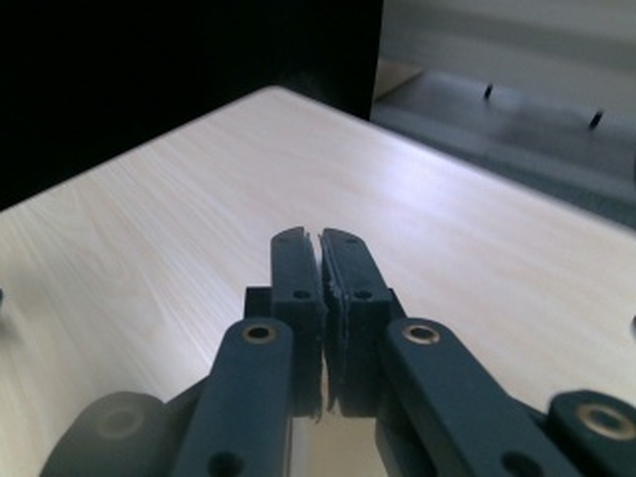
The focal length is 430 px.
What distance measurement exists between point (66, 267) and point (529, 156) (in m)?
1.524

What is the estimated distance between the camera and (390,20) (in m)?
1.590

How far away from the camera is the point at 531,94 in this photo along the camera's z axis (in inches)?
55.65

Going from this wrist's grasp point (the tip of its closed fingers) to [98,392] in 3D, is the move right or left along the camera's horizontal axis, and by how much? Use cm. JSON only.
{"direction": "left", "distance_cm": 16.0}

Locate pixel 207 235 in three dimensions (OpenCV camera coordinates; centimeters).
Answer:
(-11.0, -0.3, 42.1)

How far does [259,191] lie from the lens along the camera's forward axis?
468 millimetres

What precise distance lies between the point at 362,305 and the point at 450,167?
428 millimetres

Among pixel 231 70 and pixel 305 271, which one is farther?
pixel 231 70

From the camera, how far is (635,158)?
148.9 centimetres

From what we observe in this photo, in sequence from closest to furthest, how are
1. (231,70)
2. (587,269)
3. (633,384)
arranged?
(633,384) → (587,269) → (231,70)

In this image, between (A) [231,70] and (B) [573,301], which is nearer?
(B) [573,301]

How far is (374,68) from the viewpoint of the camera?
53.00 inches

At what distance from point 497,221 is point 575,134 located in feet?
4.792

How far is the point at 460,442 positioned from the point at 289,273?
4.6cm

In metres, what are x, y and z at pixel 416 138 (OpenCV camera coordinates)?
(0.367, -0.381, 1.682)

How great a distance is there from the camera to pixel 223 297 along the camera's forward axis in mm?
362

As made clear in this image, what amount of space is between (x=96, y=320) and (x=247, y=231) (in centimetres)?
15.9

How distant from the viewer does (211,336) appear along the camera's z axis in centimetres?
33.3

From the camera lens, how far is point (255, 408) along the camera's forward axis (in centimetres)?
5.3

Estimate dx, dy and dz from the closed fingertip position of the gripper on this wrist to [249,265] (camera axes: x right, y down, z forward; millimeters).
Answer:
(-60, 18, 275)

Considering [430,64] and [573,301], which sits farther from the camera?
[430,64]

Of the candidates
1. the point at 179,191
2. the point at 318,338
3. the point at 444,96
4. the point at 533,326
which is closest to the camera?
the point at 318,338

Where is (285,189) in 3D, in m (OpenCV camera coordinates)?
(-0.037, -0.053, 0.467)

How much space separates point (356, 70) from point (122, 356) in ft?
3.810

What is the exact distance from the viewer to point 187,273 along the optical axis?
0.385 metres

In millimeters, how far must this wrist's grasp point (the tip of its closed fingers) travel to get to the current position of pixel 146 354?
263

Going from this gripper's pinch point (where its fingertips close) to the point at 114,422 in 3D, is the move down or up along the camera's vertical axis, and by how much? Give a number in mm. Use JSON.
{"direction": "down", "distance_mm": 17}
